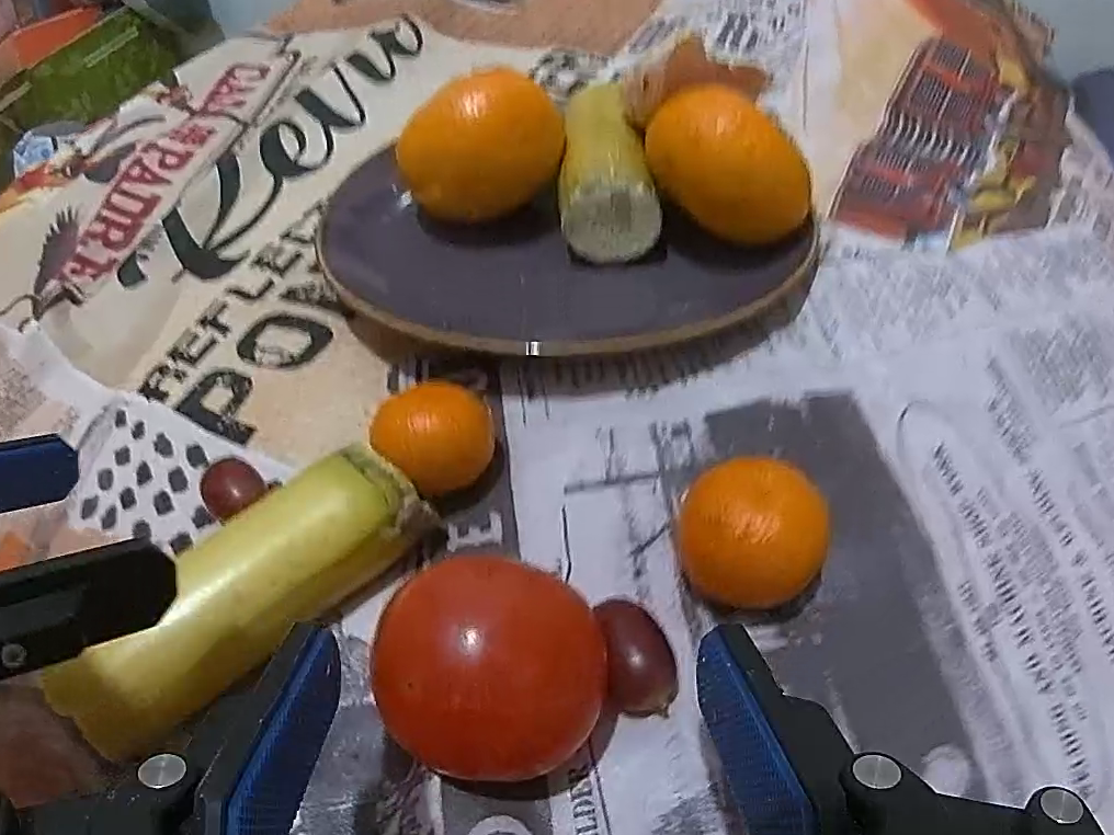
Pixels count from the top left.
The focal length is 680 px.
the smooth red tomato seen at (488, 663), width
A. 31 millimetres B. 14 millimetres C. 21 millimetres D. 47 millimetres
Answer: D. 47 millimetres
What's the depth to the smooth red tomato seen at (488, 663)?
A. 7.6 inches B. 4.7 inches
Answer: B. 4.7 inches
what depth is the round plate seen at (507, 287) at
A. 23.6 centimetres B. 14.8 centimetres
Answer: A. 23.6 centimetres
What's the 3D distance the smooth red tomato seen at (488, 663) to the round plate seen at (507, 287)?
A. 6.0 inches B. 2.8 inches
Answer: A. 6.0 inches
